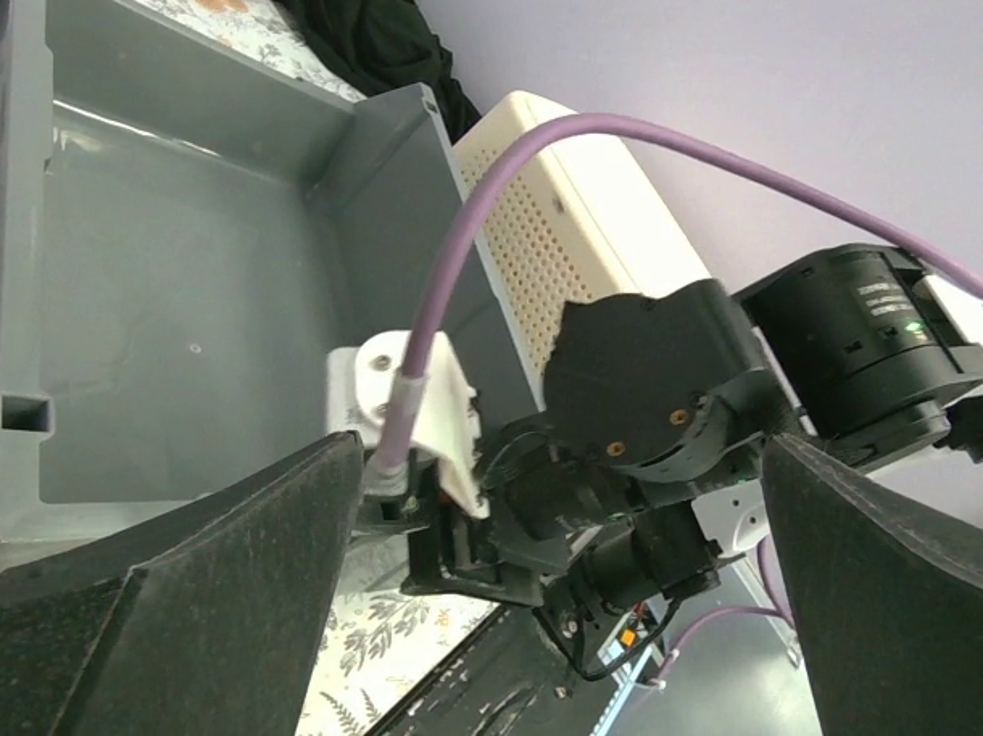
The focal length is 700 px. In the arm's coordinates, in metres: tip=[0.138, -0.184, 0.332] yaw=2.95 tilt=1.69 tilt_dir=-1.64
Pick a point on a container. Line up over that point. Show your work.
Container: at (131, 285)
Spot straight below the gripper: below the image
Offset right in the image: about -0.111 m
Offset up in the image: about 0.289 m
Image right, in the arm's axes = (cos(yaw), sin(yaw)) = (cos(2.95), sin(2.95)) = (-0.982, 0.190)
Image up, in the arm's axes = (-sin(yaw), cos(yaw)) = (-0.190, -0.982)
Move = offset right * image right + offset up * image up = -0.111 * (-0.982, 0.190) + 0.289 * (-0.190, -0.982) = (0.054, -0.305) m
Target = tip + move = (0.138, -0.184) + (0.054, -0.305) = (0.192, -0.489) m
Length of the move = sqrt(0.054^2 + (-0.305)^2) = 0.310 m
Lined up already (within 0.02 m)? 0.310 >= 0.02, so no
